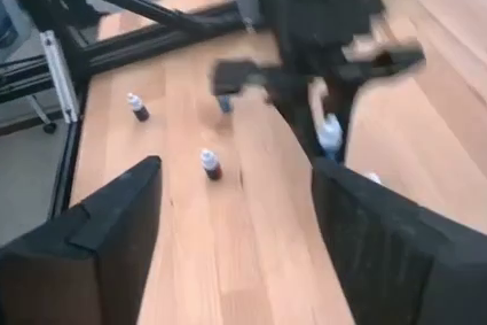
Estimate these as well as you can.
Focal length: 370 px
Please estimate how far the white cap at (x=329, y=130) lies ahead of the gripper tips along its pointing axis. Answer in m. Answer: 0.196
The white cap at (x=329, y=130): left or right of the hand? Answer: right
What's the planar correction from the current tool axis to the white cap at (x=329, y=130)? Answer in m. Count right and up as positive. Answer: (0.094, -0.065)
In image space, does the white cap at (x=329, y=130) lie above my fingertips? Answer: yes
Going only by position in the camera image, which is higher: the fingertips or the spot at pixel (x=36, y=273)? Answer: the fingertips
